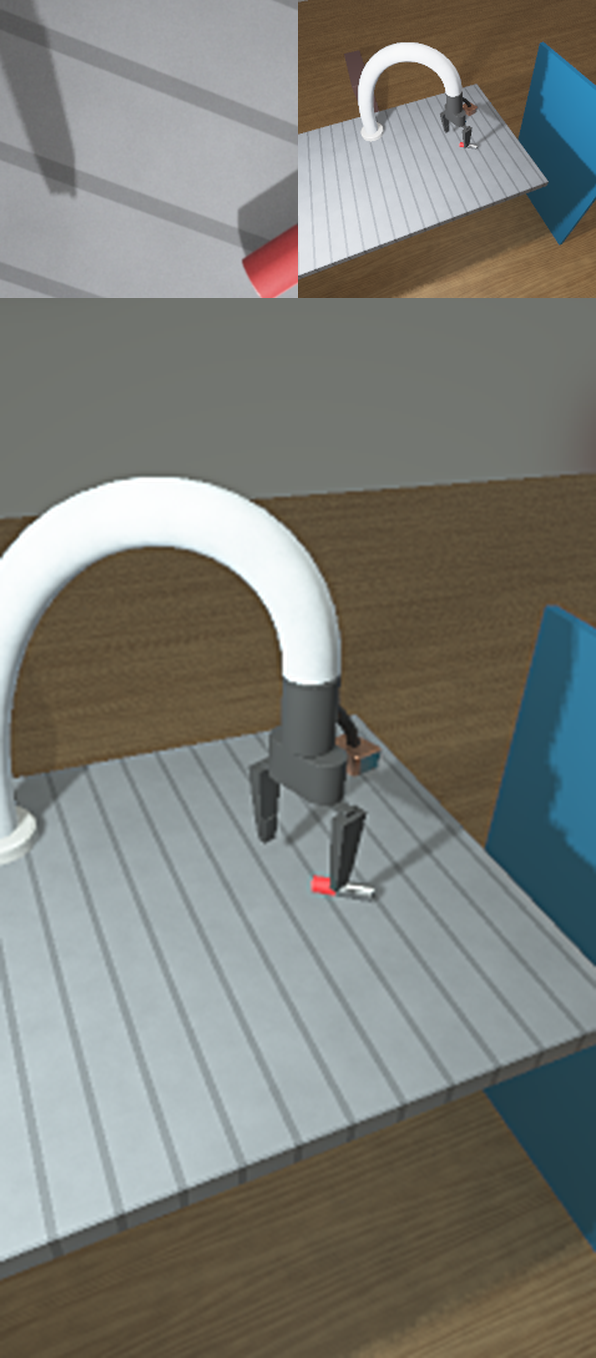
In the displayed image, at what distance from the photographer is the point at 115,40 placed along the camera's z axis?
0.427 feet

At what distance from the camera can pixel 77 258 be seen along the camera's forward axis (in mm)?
141

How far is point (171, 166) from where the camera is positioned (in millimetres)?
130

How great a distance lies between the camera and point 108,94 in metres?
0.133

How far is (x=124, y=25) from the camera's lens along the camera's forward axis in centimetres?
12.9

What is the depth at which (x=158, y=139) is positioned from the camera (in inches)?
5.11
